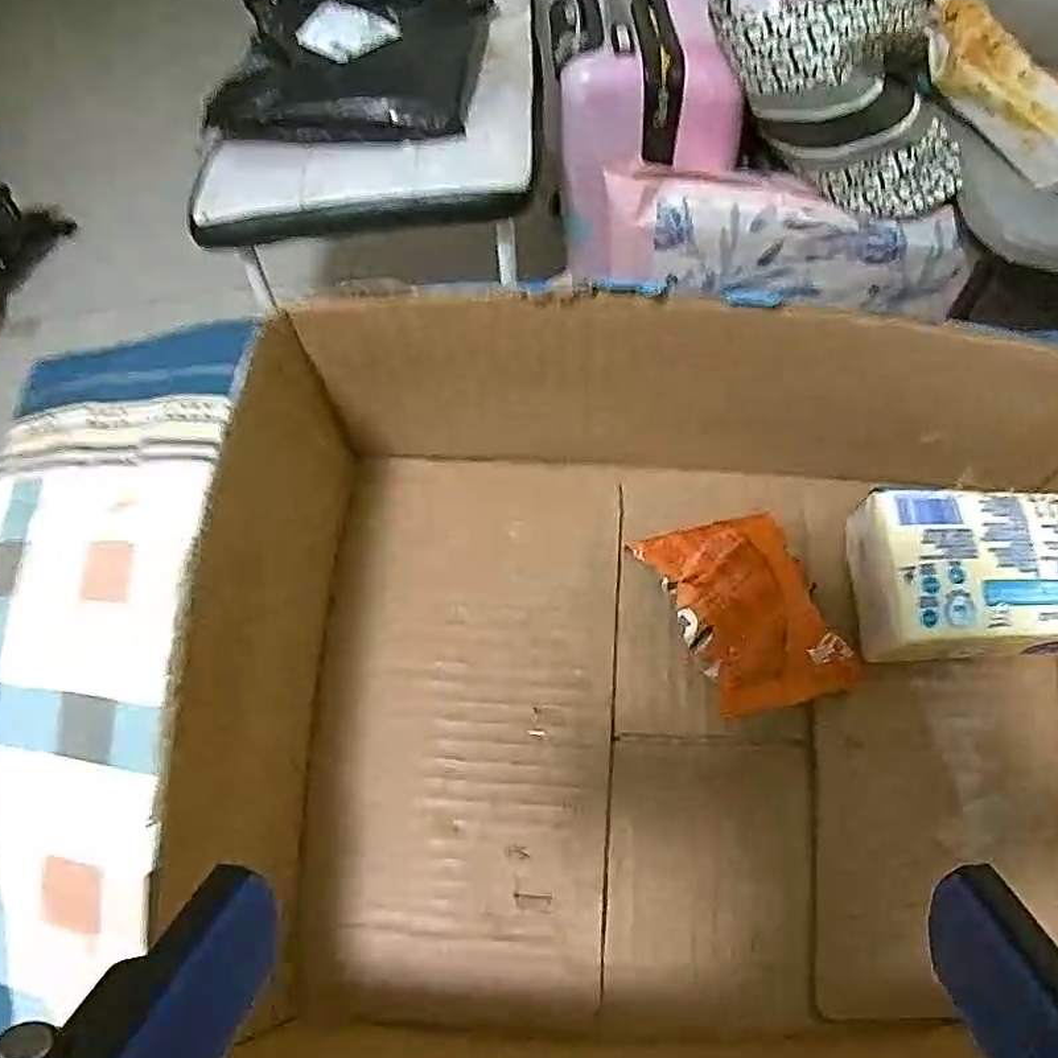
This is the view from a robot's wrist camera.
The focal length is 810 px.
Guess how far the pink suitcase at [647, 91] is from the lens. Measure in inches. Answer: about 32.2 inches
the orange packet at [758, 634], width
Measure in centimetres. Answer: about 5.0 centimetres
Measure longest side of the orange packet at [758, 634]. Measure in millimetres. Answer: about 77 millimetres
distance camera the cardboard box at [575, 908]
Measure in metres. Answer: about 0.297 metres
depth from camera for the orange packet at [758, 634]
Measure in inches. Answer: about 11.1 inches
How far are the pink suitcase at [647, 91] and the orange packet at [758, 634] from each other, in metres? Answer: about 0.848 metres
